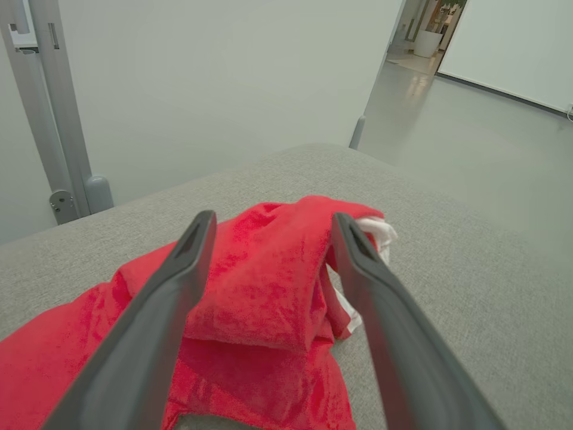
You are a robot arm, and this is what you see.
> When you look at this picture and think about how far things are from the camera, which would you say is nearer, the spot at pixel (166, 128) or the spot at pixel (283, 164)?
the spot at pixel (283, 164)
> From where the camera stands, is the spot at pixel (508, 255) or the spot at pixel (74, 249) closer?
the spot at pixel (74, 249)
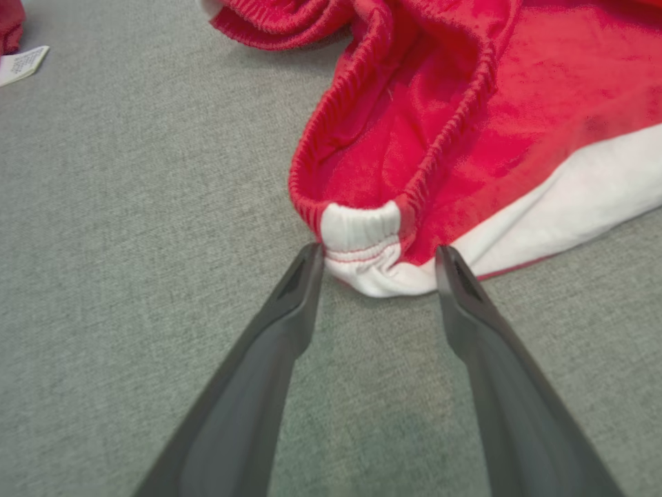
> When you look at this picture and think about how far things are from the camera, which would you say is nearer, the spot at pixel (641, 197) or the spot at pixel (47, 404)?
the spot at pixel (641, 197)
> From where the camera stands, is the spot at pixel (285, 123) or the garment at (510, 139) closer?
the garment at (510, 139)
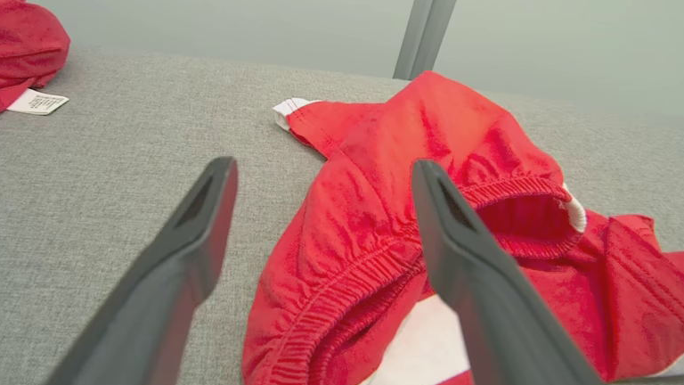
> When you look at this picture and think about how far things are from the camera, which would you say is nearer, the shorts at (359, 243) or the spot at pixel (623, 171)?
the shorts at (359, 243)
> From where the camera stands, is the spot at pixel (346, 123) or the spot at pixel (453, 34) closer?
the spot at pixel (346, 123)
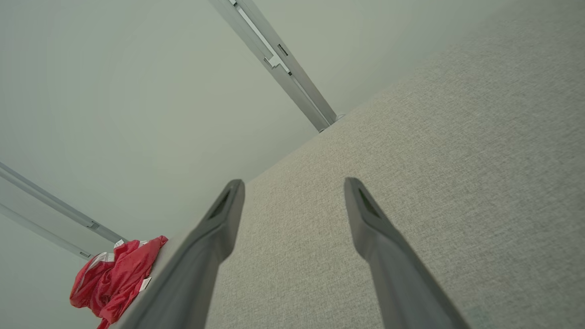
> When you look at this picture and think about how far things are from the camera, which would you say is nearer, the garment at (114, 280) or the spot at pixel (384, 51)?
the garment at (114, 280)
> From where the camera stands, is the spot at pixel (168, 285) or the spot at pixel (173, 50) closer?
the spot at pixel (168, 285)
